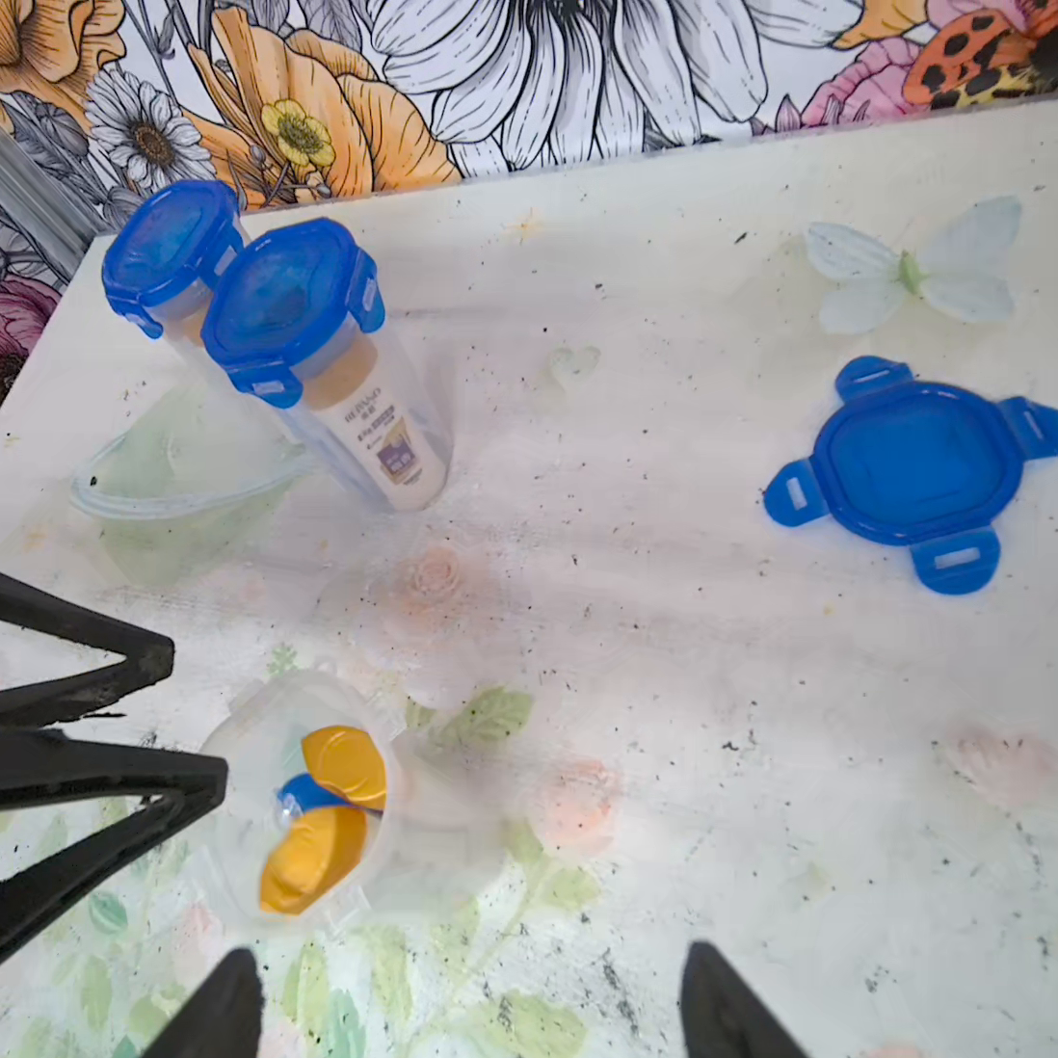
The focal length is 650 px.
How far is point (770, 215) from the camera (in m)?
0.405
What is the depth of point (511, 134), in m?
0.513
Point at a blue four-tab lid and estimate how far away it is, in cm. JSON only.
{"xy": [917, 459], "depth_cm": 31.4}
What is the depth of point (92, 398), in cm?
58.6
